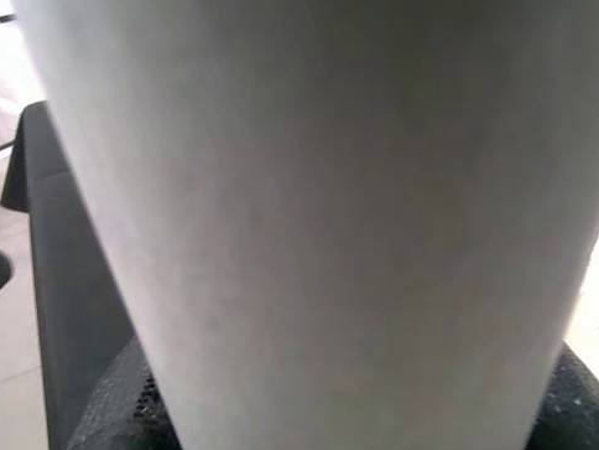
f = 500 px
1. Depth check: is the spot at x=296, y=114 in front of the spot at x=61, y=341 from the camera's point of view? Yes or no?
yes
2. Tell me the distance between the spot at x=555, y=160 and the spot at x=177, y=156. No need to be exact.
3 cm
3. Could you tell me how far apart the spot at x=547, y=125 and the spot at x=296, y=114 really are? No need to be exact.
2 cm
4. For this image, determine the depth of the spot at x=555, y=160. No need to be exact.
4 cm
